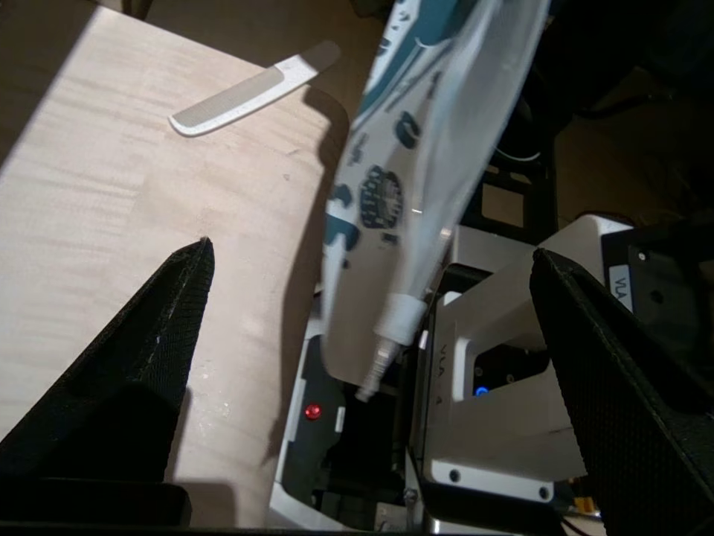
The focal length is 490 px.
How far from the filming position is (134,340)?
8.8 cm

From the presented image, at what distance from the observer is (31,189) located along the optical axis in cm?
28.4

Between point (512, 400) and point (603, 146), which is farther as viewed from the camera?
point (603, 146)

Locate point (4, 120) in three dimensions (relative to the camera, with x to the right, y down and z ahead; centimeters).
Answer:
(-22.1, -9.2, 29.3)

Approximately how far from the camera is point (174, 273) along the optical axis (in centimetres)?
10.5

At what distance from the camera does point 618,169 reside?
1.720 metres

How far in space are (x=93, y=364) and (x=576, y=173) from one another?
1768 millimetres

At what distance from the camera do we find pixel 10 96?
0.988 feet

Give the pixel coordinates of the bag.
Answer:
(408,150)

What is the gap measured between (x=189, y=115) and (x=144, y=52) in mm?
63

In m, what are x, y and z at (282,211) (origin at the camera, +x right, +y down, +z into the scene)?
(-0.052, -0.039, 0.338)

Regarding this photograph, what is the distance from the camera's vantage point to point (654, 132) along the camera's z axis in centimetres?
174.9

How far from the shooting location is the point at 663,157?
180.4cm

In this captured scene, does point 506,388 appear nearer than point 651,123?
Yes

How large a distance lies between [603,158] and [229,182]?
67.12 inches

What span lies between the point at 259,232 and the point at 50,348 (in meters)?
0.140

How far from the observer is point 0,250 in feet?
0.868

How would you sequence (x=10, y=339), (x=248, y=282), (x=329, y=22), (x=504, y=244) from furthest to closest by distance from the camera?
(x=329, y=22) → (x=504, y=244) → (x=248, y=282) → (x=10, y=339)
